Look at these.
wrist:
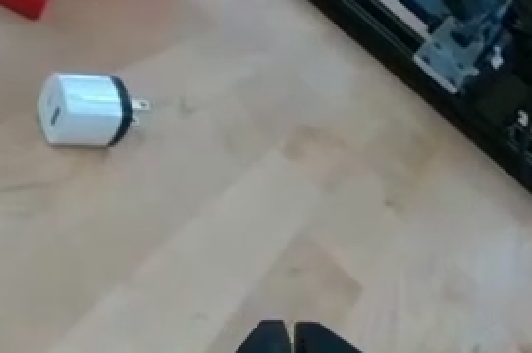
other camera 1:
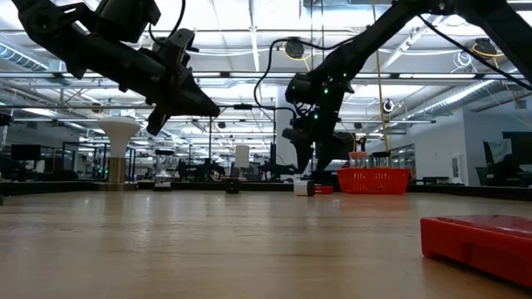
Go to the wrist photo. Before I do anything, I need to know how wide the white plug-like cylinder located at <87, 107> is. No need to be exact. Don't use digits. Five centimetres.
